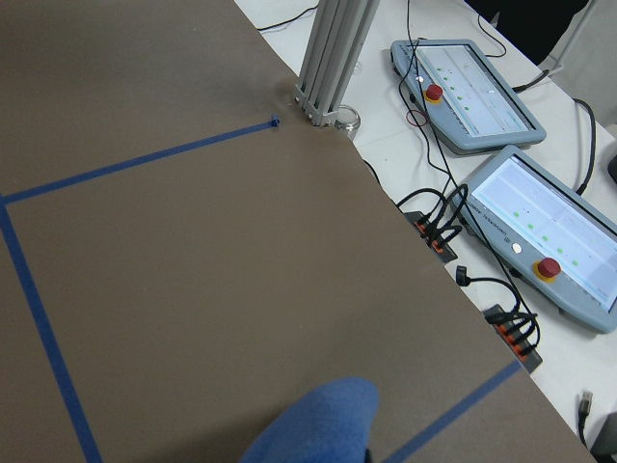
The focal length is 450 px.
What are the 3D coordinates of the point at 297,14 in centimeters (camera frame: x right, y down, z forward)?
(-2.6, -45.0, 93.1)

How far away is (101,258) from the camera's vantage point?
43.7 centimetres

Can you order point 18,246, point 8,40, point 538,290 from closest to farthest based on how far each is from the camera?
point 18,246
point 8,40
point 538,290

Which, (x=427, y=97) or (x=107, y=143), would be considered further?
(x=427, y=97)

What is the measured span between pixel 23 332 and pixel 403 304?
366 mm

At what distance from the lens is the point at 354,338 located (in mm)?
456

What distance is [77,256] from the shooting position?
17.04 inches

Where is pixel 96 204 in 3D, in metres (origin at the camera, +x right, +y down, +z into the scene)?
(-0.223, -0.027, 0.468)

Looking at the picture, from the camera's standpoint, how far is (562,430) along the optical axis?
455 mm

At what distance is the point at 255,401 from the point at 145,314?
0.131m

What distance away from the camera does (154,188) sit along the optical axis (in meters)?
0.495

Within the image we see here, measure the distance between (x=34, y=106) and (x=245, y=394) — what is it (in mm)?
407

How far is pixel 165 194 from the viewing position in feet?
1.622

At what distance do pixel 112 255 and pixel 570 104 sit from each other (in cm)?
100.4

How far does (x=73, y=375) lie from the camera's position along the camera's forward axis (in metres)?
0.376

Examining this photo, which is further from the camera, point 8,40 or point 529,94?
point 529,94

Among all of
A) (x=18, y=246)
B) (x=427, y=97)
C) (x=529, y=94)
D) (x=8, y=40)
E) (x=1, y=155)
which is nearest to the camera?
(x=18, y=246)

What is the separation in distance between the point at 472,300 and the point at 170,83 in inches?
20.12

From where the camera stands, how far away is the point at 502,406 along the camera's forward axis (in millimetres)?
453

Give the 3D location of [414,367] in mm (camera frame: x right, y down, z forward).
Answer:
(106, 140, 453)

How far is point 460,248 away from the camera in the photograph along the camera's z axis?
0.674m

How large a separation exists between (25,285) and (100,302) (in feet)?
0.223

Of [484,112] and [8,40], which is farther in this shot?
[484,112]
